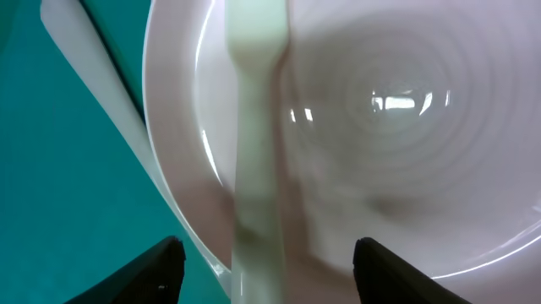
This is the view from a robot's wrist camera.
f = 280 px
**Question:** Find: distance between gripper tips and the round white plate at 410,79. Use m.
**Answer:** 0.082m.

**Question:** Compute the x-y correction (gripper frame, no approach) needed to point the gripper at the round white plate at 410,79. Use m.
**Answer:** Right: 0.053m, then up: 0.053m.

